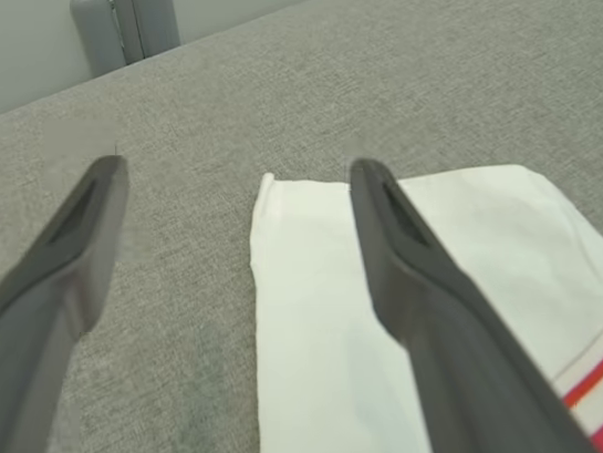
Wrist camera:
camera range to the point at x=138, y=33 ... 572 mm
the point at x=316, y=11 depth estimate ... 314 mm
the point at x=62, y=288 camera range ... 74 mm
the point at x=276, y=129-the point at x=247, y=426 closer to camera ... the point at x=247, y=426
the point at x=491, y=29 vs the point at x=437, y=312 nearer camera ... the point at x=437, y=312
Euclidean distance the point at x=247, y=426 to the point at x=491, y=29 ... 231 mm
